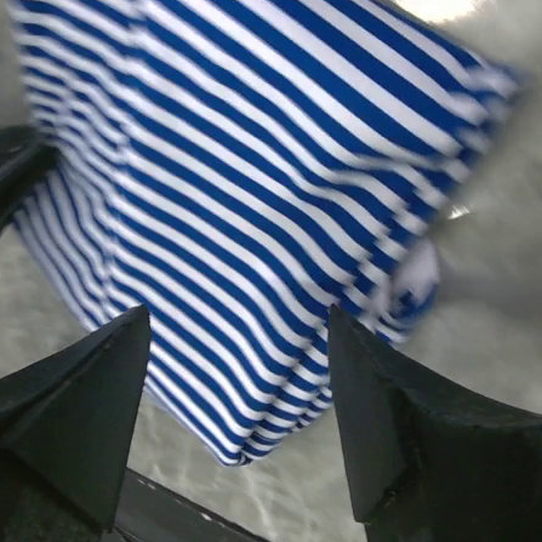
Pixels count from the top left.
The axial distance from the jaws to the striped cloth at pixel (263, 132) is 5.6 cm.
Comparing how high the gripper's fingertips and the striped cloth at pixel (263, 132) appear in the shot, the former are lower.
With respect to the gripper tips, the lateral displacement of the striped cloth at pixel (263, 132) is 0.8 cm to the right.
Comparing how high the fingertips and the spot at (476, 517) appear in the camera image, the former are higher.
